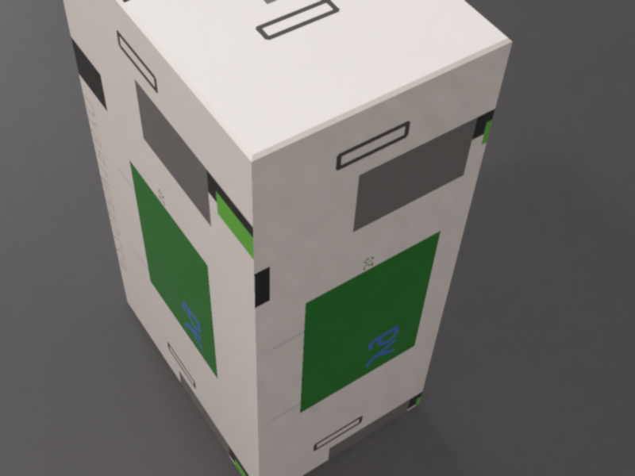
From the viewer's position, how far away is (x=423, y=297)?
10.56 inches

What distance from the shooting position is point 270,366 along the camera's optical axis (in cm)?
24.2

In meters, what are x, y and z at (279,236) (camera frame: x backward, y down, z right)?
(-0.202, 0.000, -0.008)

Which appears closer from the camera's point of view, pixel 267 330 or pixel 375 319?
pixel 267 330

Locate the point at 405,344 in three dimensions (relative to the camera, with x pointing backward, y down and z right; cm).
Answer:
(-28.5, 3.2, 2.6)

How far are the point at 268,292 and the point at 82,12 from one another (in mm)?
83

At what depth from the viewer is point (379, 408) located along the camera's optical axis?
31.0 centimetres

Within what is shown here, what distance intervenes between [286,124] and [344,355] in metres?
0.099

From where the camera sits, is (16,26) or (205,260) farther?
(16,26)

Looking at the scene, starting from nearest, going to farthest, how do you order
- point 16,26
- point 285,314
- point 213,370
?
point 285,314 < point 213,370 < point 16,26

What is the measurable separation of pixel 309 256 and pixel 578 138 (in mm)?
233

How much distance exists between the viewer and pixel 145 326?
341mm

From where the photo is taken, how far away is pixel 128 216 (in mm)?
287

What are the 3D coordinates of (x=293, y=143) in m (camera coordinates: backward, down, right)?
(-0.182, -0.018, -0.005)

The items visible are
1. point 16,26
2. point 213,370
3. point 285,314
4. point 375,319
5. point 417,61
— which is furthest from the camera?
point 16,26

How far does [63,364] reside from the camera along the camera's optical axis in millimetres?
335

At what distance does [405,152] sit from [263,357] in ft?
0.213

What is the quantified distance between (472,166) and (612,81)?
0.234 m

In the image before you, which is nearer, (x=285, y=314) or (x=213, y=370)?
(x=285, y=314)

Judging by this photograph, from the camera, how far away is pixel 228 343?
9.89 inches

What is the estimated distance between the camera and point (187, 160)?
212 millimetres

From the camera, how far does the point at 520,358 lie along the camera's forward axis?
0.343 meters

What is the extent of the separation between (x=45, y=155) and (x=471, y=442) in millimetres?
208
